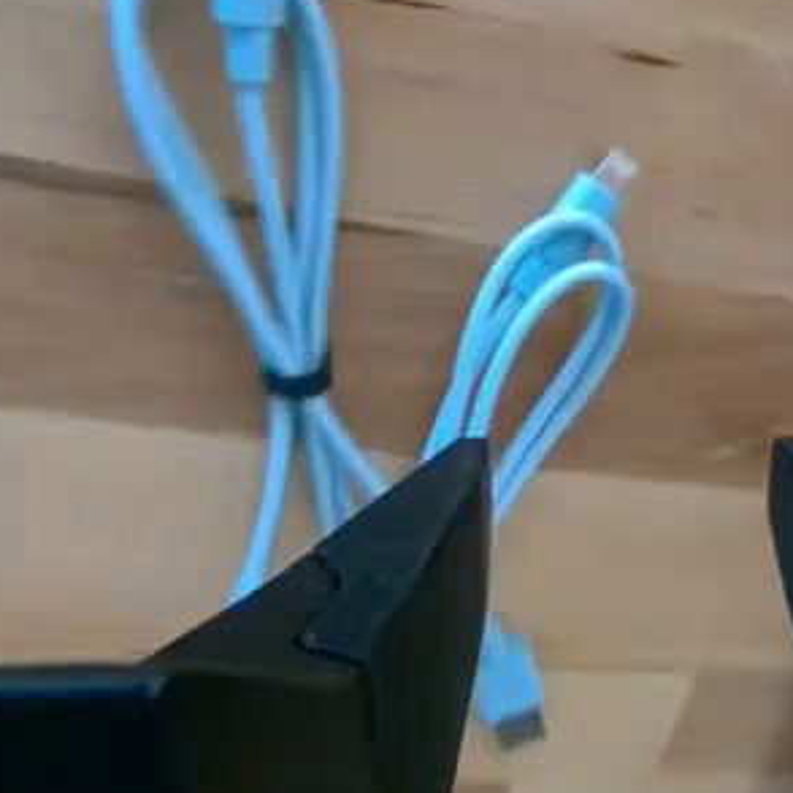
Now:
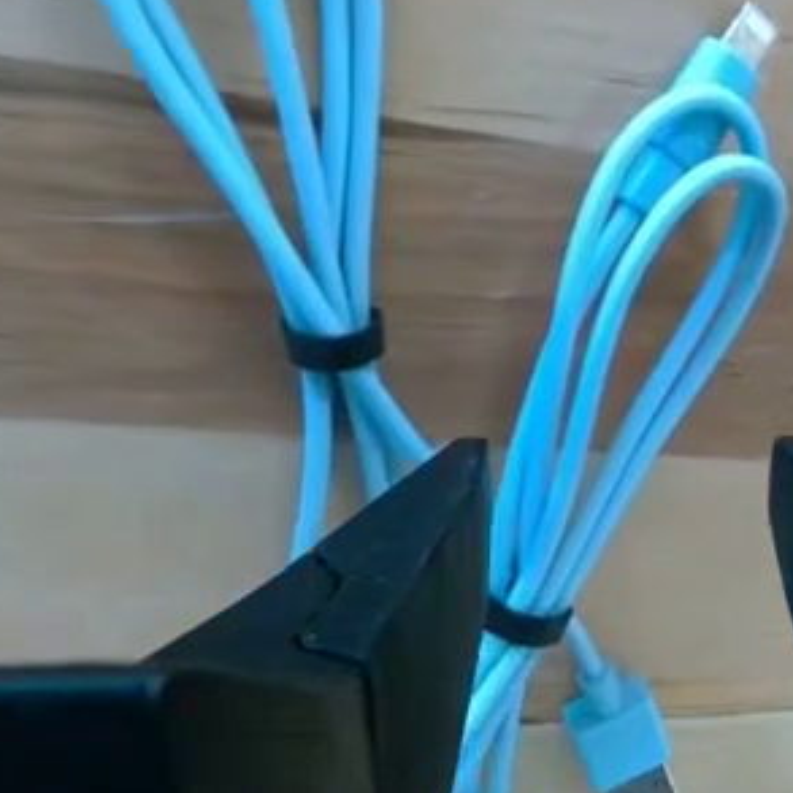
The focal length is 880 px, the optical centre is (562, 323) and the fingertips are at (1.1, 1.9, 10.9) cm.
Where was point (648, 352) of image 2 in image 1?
[531, 393]
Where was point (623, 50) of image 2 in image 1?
[521, 177]
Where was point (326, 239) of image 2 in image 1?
[292, 306]
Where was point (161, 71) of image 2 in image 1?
[177, 185]
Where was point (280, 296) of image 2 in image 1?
[255, 344]
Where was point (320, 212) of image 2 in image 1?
[289, 287]
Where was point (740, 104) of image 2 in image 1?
[601, 224]
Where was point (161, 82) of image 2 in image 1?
[177, 193]
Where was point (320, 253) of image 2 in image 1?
[288, 315]
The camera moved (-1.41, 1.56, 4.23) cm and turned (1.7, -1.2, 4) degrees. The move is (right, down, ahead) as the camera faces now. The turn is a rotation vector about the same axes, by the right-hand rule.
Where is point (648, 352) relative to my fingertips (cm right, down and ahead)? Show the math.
Match in image 1: (531, 393)
Lens distortion: small
With the camera's turn undone = (531, 393) rotated by (-1.7, 1.2, -4) degrees = (555, 421)
Parallax in x = 555 − 648 = -93 px
Pixels from centre = 555 − 562 = -7 px
Depth = (focal length × move right − pixels from centre × move ahead) / parallax = (880 × (-1.41) − (-7) × 4.23) / (-93) = (-1240.8 − (-29.61)) / (-93) = -1211.19 / (-93) = 13.0 cm
Right of the camera = (x − centre x) × depth / focal length = (648 − 562) × 13.0 / 880 = 1.3 cm
Down from the camera = (y − centre y) × depth / focal length = (352 − 323) × 13.0 / 880 = 0.4 cm
Offset = (right, down, depth) − fingertips = (1.3, 0.4, 13.0) − (1.1, 1.9, 10.9) = (0.2, -1.5, 2.1) cm
Would closing now pinch that exact spot? no
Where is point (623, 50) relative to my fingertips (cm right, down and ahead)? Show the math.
Match in image 1: (521, 177)
Lens distortion: small
With the camera's turn undone = (521, 177) rotated by (-1.7, 1.2, -4) degrees = (530, 206)
Parallax in y = 206 − 50 = 156 px
Pixels from centre = 206 − 323 = -117 px
Depth = (focal length × move down − pixels from centre × move ahead) / parallax = (880 × 1.56 − (-117) × 4.23) / 156 = (1372.8 − (-494.91)) / 156 = 1867.71 / 156 = 12.0 cm
Right of the camera = (x − centre x) × depth / focal length = (623 − 562) × 12.0 / 880 = 0.8 cm
Down from the camera = (y − centre y) × depth / focal length = (50 − 323) × 12.0 / 880 = -3.7 cm
Offset = (right, down, depth) − fingertips = (0.8, -3.7, 12.0) − (1.1, 1.9, 10.9) = (-0.3, -5.6, 1.1) cm
Would closing now pinch that exact spot? no
